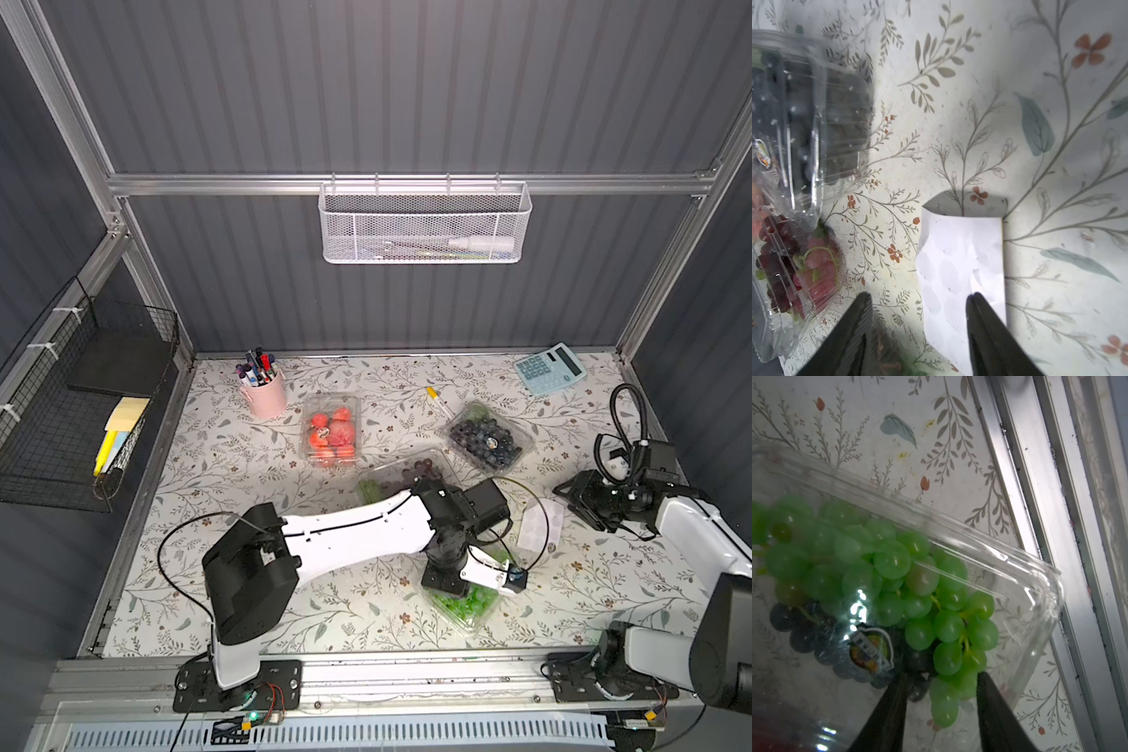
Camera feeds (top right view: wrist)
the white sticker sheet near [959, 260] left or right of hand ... Right.
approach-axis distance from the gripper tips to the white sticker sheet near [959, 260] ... 4.8 centimeters.
